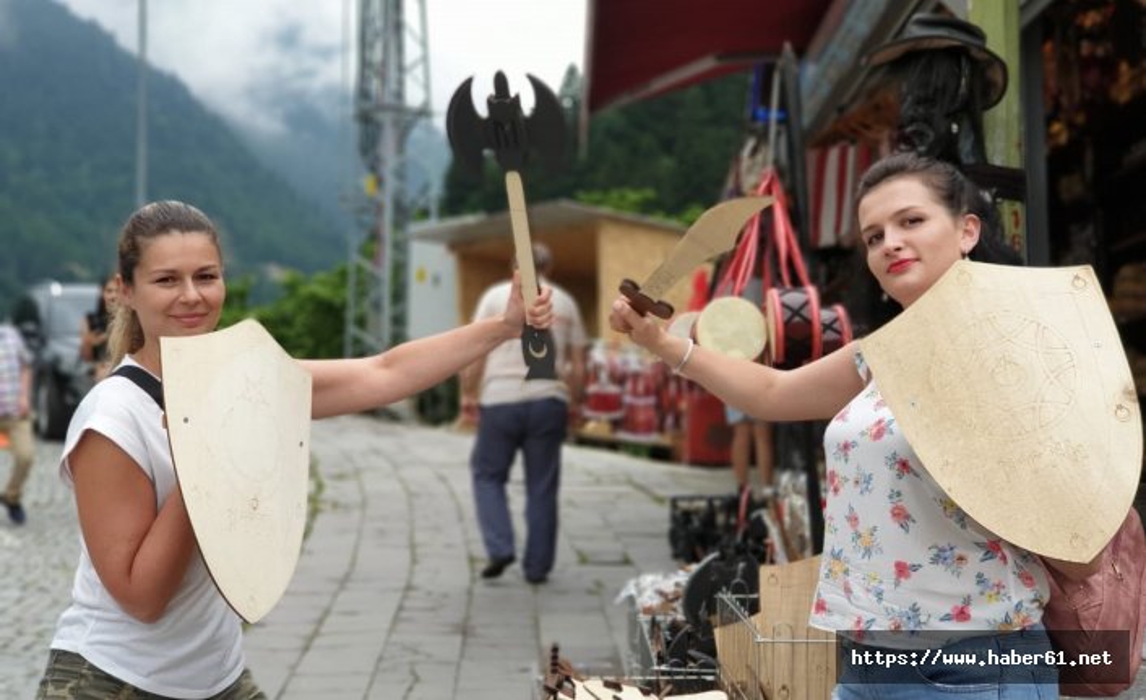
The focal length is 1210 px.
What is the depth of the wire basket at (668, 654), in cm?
328.5
